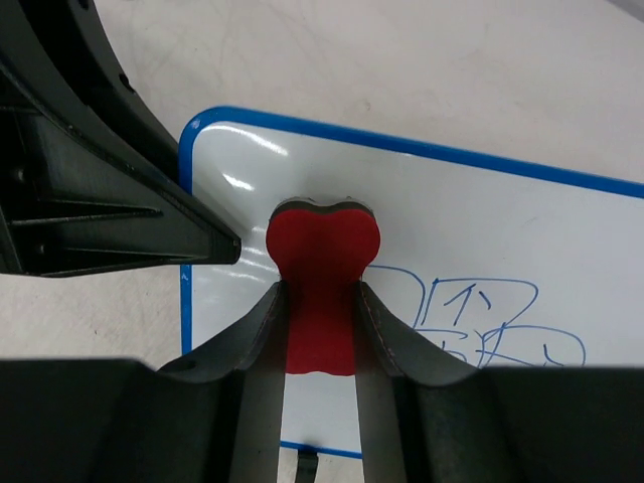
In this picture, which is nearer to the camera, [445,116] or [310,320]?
[310,320]

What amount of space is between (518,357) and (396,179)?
126 millimetres

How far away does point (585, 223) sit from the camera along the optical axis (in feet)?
0.590

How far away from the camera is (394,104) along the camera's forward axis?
0.343 meters

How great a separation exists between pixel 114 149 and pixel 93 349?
0.207 metres

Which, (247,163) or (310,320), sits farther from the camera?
(247,163)

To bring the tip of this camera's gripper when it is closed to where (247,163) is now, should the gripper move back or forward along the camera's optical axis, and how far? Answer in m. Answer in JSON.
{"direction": "forward", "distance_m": 0.026}

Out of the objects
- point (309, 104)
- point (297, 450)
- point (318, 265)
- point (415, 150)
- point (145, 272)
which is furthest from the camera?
point (309, 104)

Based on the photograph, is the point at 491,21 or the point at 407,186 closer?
the point at 407,186

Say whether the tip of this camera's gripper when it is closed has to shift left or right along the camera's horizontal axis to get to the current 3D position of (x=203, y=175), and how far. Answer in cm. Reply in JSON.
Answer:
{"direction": "left", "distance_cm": 5.3}

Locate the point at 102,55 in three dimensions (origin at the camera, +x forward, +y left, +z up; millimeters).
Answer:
(159, 90, 78)

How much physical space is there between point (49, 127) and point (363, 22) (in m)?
0.304

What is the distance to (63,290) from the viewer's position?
0.965ft

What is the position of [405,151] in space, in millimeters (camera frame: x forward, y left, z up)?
(168, -35, 41)

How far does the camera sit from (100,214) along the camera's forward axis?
0.149 meters

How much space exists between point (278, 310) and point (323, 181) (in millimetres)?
81

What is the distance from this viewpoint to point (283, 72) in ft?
1.115

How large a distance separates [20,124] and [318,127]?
0.107 meters

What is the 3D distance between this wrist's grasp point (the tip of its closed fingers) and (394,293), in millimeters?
66

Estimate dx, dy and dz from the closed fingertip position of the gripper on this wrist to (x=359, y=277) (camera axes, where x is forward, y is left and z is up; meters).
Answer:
(-0.008, -0.014, 0.007)

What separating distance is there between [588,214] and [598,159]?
219 mm

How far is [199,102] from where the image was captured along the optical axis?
0.329 metres

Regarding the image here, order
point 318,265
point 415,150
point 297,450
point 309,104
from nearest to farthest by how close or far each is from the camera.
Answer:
point 318,265
point 415,150
point 297,450
point 309,104

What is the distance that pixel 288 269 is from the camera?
14.0cm

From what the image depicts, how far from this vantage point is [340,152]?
171mm

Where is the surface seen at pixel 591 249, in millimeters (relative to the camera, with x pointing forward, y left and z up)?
(185, -128, -1)

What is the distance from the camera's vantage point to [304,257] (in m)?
0.138
